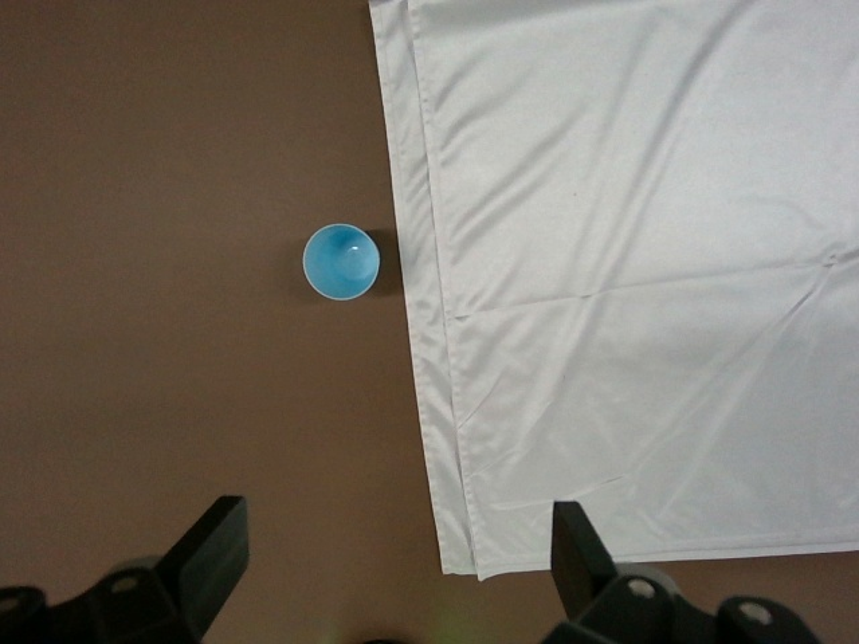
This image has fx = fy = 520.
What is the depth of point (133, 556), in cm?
68.2
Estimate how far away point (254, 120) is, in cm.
57.5
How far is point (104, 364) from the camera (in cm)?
63.2
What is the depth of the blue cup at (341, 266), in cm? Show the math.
True size ≈ 8.1 cm
Edge pixels: (341, 224), (341, 299)
Apparent size = 299 - 224 = 75 px
Depth = focal length · true size / apparent size = 520 · 8.1 / 75 = 56.2 cm
